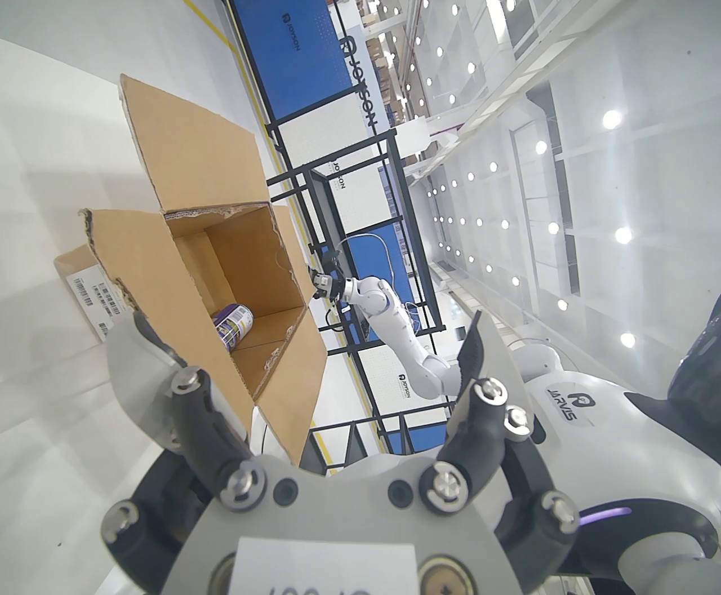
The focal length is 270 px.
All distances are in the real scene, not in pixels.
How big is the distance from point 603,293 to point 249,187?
550.3cm

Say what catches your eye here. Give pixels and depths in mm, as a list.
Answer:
- can [232,325]: 464 mm

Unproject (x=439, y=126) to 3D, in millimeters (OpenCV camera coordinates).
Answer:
(1641, -3051, 4563)

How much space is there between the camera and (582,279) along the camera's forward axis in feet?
13.930

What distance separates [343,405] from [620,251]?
14.469 feet

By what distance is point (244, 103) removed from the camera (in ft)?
8.415

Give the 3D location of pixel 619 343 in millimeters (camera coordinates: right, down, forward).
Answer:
(4284, 638, 3938)

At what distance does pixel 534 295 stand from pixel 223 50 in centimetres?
577.9

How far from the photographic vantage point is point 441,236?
20.770 ft

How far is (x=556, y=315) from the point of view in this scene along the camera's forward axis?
4706 mm

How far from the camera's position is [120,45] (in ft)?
3.982

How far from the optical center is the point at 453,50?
13.980ft

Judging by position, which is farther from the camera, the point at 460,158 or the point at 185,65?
the point at 460,158

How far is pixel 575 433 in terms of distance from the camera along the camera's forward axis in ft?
1.135

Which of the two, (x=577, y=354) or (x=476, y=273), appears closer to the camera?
(x=577, y=354)

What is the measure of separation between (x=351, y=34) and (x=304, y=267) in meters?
3.435

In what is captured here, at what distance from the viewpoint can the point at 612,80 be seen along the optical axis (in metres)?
2.968

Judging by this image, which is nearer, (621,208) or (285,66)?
(285,66)
